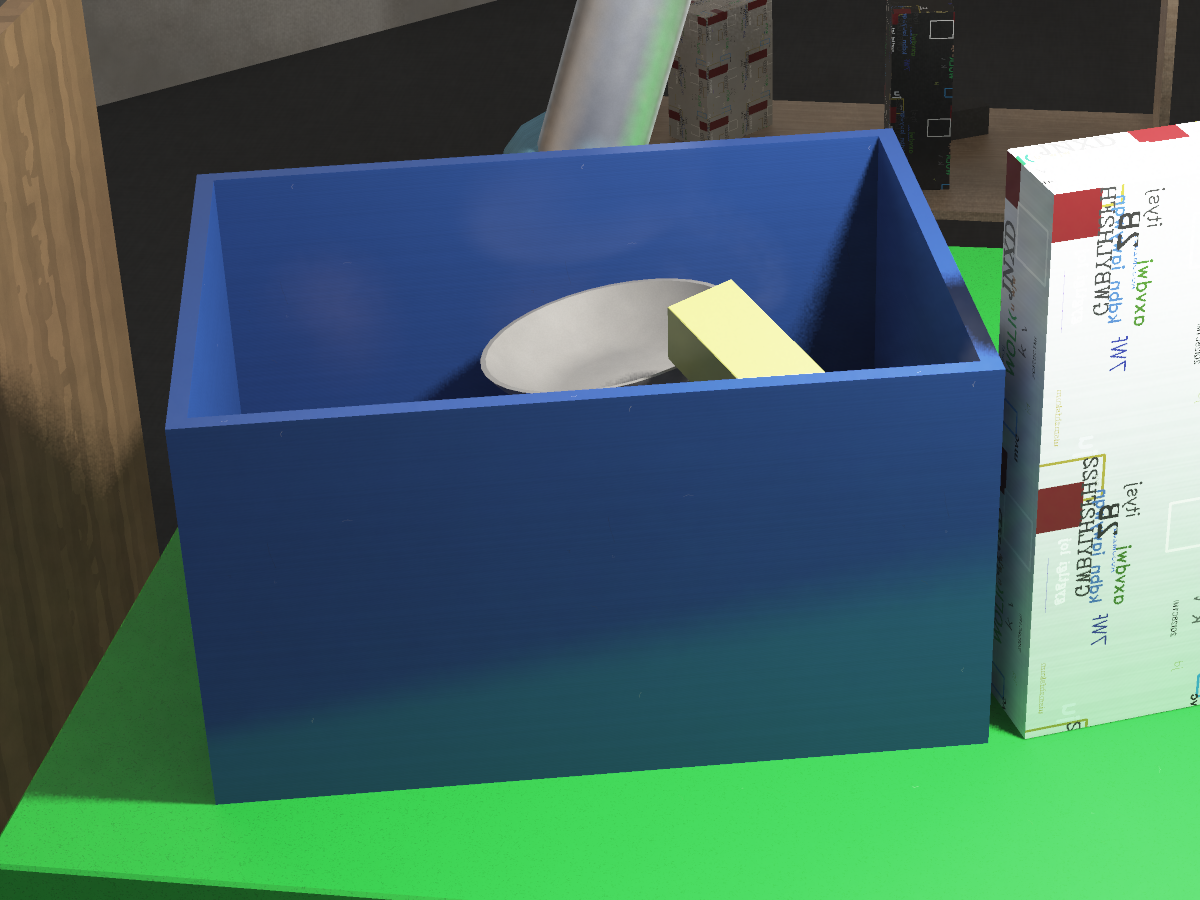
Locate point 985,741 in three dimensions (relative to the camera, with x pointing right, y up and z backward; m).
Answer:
(0.200, -0.151, -1.361)

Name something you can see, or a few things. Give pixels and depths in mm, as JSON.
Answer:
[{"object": "bowl", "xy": [591, 340], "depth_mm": 1503}]

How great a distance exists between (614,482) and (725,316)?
14.0 centimetres

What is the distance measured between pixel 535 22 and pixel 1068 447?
113.22 inches

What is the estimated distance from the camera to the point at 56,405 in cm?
190.1

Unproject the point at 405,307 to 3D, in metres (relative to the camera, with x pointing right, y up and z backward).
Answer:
(-0.114, 0.083, -1.533)

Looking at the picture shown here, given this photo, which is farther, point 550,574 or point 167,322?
point 167,322

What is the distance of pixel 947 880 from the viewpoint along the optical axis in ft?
4.16

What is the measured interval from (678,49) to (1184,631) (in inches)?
60.20

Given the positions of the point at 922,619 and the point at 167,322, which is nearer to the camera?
the point at 922,619

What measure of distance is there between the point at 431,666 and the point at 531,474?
0.393ft

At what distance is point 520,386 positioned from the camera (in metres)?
1.46

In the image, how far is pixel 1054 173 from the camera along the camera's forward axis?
1.23 metres

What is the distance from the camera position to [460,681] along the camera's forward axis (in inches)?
51.79

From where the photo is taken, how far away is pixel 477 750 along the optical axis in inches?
52.64

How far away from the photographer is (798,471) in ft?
4.17

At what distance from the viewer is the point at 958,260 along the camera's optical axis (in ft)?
6.11
